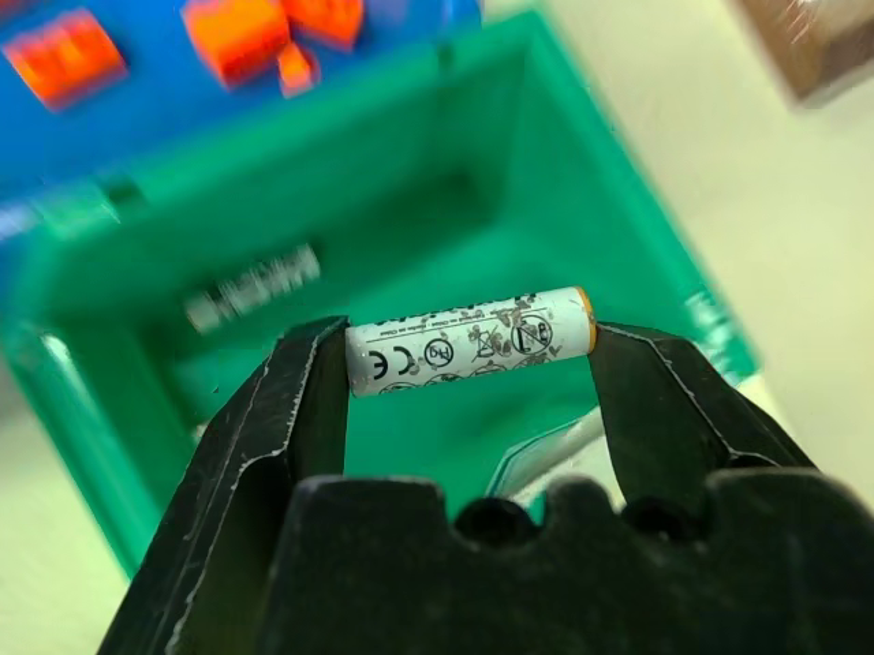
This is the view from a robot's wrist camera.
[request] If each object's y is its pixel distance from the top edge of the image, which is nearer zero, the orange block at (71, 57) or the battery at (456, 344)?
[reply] the orange block
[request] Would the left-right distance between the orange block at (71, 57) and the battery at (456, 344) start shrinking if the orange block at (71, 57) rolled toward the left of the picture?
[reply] no
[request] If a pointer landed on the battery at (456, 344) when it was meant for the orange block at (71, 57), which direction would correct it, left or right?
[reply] left
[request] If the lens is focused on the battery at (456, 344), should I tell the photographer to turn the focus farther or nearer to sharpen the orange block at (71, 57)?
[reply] farther
